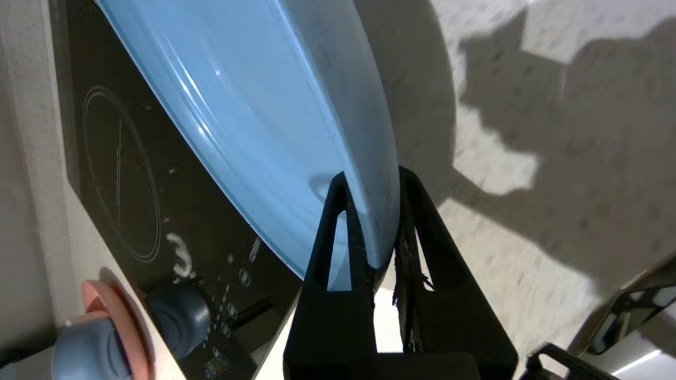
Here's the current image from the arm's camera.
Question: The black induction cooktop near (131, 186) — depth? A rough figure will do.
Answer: 43 cm

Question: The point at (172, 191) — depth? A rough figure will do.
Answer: 35 cm

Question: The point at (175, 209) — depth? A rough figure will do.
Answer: 36 cm

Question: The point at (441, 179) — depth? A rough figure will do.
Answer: 16 cm

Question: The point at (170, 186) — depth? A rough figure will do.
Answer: 35 cm

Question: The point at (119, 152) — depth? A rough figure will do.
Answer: 43 cm

